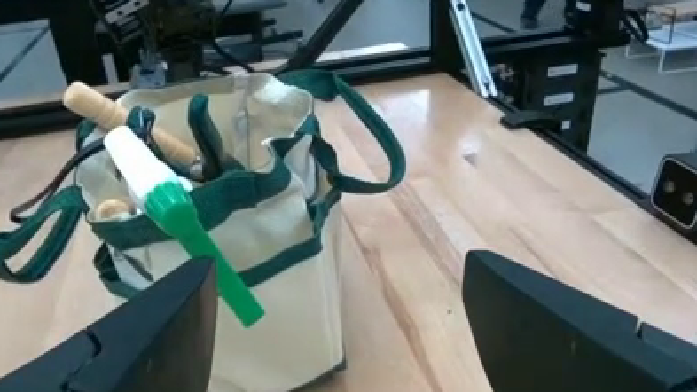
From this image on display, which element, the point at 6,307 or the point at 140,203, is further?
the point at 6,307

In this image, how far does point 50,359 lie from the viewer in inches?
2.54

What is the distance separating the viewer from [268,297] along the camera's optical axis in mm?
270

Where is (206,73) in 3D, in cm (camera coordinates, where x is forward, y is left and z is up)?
(73.0, 18.6, 16.0)

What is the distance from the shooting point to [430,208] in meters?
0.508

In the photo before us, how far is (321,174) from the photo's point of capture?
28.6cm

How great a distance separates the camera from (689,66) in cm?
319.2

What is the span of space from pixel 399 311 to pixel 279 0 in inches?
31.36

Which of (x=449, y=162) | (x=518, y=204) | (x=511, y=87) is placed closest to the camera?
(x=518, y=204)

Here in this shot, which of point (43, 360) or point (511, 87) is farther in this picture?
point (511, 87)

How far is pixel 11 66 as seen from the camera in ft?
10.864

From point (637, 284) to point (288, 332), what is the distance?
0.258m

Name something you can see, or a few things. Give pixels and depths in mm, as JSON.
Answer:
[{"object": "green-and-white plastic spray bottle", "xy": [174, 210], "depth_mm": 193}]

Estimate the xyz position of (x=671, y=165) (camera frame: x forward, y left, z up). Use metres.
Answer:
(0.454, -0.238, 0.023)

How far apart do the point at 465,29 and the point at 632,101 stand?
240.7cm

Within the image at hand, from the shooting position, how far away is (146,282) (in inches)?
10.09

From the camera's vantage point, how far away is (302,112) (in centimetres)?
34.4

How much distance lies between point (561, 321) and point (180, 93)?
0.348 m
